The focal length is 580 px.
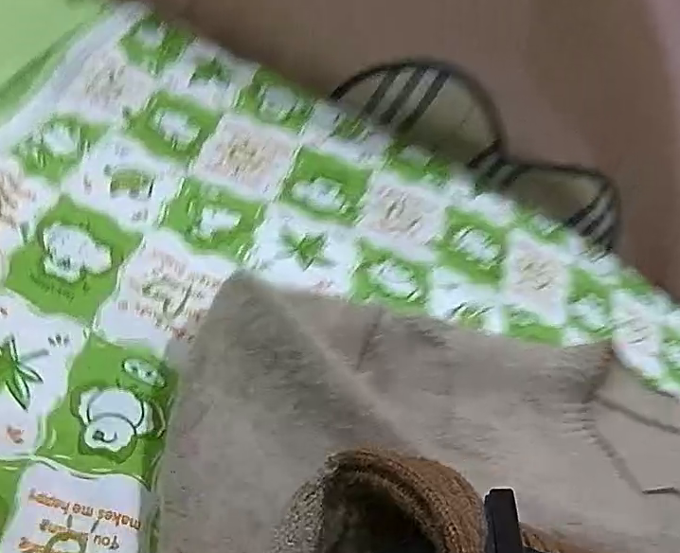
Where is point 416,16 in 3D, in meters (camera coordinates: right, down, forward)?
(0.035, -0.142, 0.294)

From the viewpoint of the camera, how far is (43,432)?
154mm

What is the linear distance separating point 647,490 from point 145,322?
224 mm

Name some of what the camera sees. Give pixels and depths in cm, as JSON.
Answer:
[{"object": "green-and-white checked bedsheet", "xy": [31, 326], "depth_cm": 17.3}, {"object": "small beige knit garment", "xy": [438, 411], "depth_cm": 21.2}]

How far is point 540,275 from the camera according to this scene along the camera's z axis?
306mm

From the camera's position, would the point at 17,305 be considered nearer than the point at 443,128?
Yes

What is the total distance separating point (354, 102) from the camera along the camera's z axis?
1.067 feet

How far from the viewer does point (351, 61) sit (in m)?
0.312

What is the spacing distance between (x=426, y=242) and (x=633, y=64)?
0.153 meters

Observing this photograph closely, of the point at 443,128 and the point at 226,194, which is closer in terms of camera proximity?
the point at 226,194

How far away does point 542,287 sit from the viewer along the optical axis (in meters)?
0.302

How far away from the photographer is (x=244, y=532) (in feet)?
0.451

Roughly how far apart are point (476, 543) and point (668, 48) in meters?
0.289

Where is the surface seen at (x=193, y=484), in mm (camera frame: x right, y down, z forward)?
(-41, 54, 147)

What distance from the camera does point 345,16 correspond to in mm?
299

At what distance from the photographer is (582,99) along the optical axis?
0.300 metres

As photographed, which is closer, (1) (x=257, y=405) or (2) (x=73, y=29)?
(1) (x=257, y=405)

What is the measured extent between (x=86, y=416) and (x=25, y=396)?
0.021 metres
